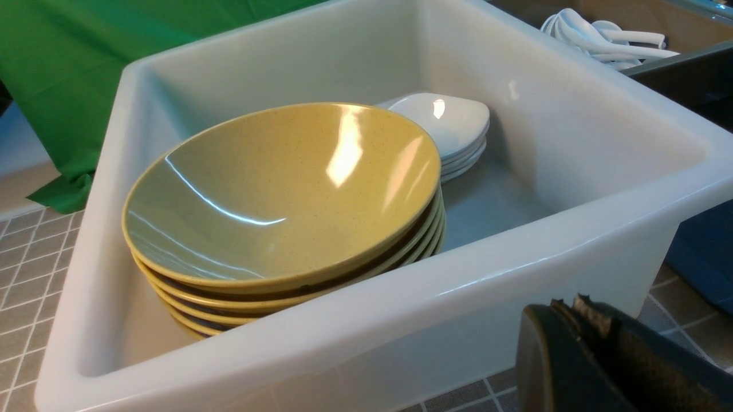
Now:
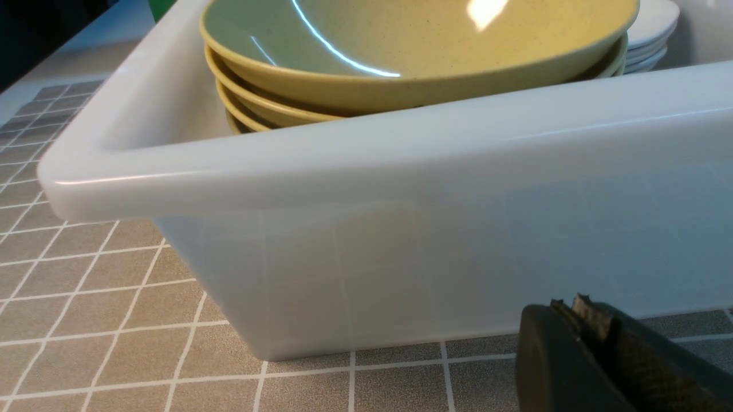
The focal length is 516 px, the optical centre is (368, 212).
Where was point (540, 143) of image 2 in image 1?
[378, 322]
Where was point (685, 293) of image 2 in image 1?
[513, 353]
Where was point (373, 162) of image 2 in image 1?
[277, 357]
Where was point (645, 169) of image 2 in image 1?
[444, 320]
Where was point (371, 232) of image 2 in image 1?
[287, 379]
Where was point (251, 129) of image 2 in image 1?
[181, 310]
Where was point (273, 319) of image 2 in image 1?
out of view
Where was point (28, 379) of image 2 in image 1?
out of view
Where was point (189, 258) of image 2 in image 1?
out of view
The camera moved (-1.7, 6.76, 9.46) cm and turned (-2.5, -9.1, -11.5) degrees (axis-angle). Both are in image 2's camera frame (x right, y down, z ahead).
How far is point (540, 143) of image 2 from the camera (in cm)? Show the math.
Match in image 1: (378, 322)
Lens distortion: small
With the camera's turn undone = (378, 322) rotated by (2.5, 9.1, 11.5) degrees = (440, 308)
Disparity in y = 308 - 143 = 165 px
Pixels from centre = 308 - 212 = 96 px
Depth = (focal length * move down - pixels from centre * move ahead) / disparity = (516 * 6.76 - 96 * 9.46) / 165 = (3488.16 - 908.16) / 165 = 2580 / 165 = 15.6 cm
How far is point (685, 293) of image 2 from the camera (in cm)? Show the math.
Match in image 1: (513, 353)
Lens distortion: small
With the camera's turn undone = (513, 353) rotated by (2.5, 9.1, 11.5) degrees = (572, 372)
Disparity in x = 572 - 685 = -113 px
Pixels from centre = 572 - 368 = 204 px
Depth = (focal length * move right - pixels from centre * move ahead) / disparity = (516 * (-1.7) - 204 * 9.46) / (-113) = (-877.2 - 1929.84) / (-113) = -2807.04 / (-113) = 24.8 cm
